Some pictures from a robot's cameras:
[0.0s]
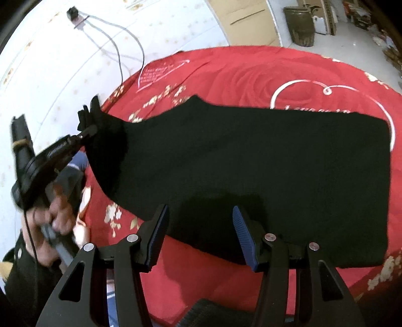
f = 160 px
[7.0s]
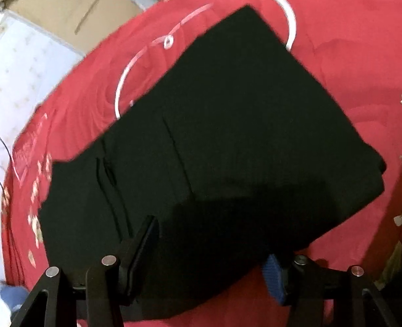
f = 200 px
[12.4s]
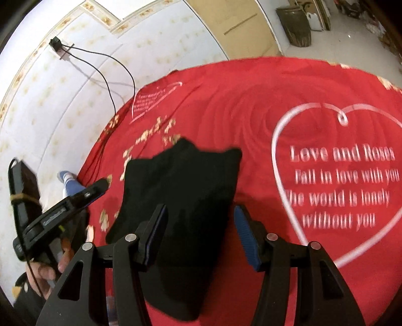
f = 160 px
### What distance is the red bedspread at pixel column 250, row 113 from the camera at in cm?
Around 20.5 centimetres

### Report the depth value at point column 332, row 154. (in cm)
Around 11.7 centimetres

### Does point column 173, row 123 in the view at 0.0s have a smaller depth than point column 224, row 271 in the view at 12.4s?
No

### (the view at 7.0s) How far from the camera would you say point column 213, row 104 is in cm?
Around 14.0 centimetres

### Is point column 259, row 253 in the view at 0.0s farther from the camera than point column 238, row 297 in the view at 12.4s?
No

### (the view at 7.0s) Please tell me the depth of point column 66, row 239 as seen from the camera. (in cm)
Around 20.6 centimetres

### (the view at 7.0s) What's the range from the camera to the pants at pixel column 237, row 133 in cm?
Around 12.7 centimetres

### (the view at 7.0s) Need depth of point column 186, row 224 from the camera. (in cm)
Around 13.3 centimetres

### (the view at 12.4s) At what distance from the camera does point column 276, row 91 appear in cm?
Around 19.5 centimetres

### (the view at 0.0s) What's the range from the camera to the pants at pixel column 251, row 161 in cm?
Around 17.2 centimetres

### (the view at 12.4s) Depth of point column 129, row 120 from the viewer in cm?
Around 48.6 centimetres

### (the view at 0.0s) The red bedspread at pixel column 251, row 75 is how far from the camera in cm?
Around 24.5 centimetres

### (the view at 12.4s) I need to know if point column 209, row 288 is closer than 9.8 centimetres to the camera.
No

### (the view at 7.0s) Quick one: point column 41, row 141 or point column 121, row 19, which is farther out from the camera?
Point column 121, row 19

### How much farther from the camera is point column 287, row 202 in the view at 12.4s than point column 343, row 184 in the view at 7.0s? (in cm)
4.3 centimetres

